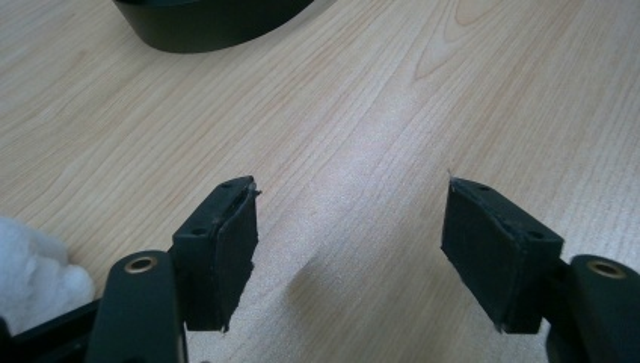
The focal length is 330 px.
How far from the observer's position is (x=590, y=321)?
0.052 m

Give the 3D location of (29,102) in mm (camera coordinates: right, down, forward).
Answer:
(-191, -52, 213)

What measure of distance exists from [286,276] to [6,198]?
0.528 feet

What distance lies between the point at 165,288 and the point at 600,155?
151mm

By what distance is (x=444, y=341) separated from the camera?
0.332 feet

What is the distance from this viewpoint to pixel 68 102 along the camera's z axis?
0.676 ft

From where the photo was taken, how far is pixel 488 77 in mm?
152

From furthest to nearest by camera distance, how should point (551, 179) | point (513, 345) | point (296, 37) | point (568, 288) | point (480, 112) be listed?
point (296, 37)
point (480, 112)
point (551, 179)
point (513, 345)
point (568, 288)

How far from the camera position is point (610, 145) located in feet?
0.407

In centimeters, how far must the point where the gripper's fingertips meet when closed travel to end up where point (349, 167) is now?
3.1

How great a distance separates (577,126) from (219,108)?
0.542 ft

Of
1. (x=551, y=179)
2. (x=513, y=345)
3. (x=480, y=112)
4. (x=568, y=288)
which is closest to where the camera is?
(x=568, y=288)

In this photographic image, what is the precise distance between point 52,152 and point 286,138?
0.452 feet

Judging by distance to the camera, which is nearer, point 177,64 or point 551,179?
point 551,179

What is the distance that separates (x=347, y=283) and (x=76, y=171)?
155mm

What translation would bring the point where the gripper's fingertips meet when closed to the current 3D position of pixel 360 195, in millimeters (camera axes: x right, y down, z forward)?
(6, -2, 19)

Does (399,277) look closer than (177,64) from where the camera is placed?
Yes

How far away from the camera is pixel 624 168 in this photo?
11.9 centimetres

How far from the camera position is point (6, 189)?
174mm

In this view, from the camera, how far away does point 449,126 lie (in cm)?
14.3

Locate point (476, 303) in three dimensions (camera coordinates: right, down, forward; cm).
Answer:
(5.0, 3.9, 10.5)

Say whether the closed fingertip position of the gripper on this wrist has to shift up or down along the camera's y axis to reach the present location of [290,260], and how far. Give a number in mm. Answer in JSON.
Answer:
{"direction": "down", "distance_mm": 22}

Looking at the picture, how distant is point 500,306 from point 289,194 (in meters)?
0.089

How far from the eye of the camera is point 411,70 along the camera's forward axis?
16.4cm

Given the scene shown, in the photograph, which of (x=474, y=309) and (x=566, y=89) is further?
(x=566, y=89)

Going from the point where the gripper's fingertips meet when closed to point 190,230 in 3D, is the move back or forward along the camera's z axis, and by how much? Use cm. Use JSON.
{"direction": "back", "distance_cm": 4.3}

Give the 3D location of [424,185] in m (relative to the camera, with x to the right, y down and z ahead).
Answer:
(0.042, 0.001, 0.130)
